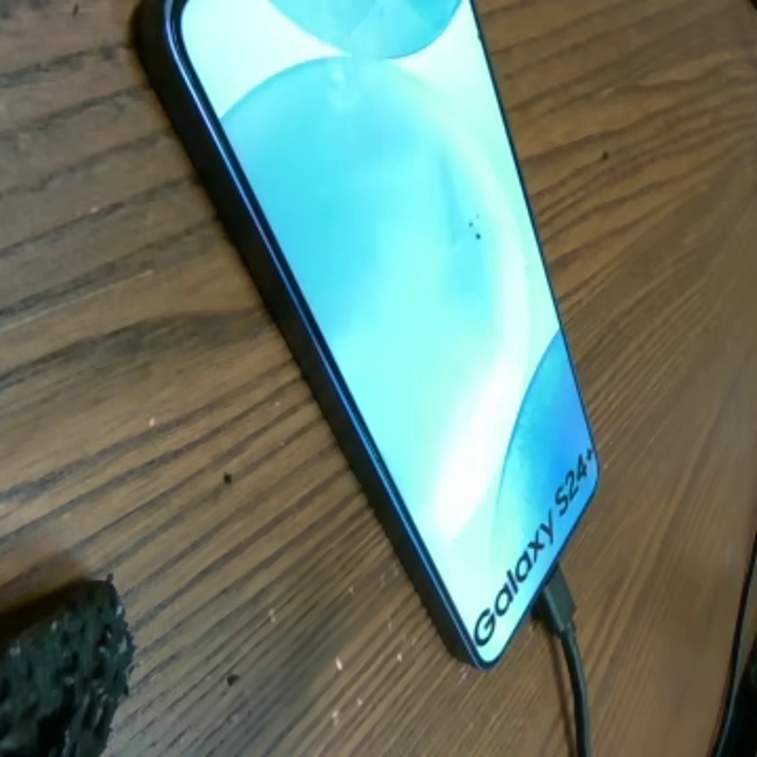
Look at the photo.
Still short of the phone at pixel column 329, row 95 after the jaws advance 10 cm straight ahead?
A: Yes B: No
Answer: B
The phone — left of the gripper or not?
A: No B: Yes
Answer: B
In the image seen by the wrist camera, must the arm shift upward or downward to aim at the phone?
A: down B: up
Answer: B
